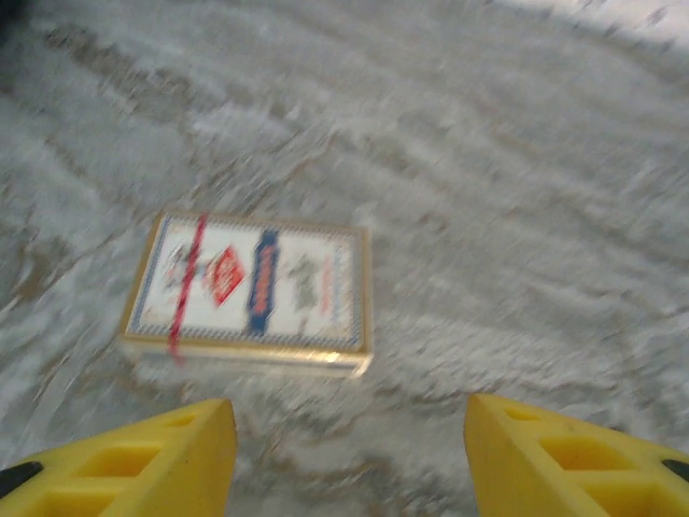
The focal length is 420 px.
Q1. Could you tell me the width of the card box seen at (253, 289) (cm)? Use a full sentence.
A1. The physical width of the card box seen at (253, 289) comes out to 5.9 centimetres.

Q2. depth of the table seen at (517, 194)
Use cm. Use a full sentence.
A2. The camera is separated from the table seen at (517, 194) by 23.7 centimetres.

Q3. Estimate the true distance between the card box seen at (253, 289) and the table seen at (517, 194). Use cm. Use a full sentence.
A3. Measured point to point, the card box seen at (253, 289) and the table seen at (517, 194) are 16.0 centimetres apart.

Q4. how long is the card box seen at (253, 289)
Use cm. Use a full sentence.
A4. Measured end to end, the card box seen at (253, 289) is approximately 8.8 centimetres.

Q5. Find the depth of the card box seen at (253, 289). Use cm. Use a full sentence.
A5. From the lens, the card box seen at (253, 289) is about 15.9 centimetres away.

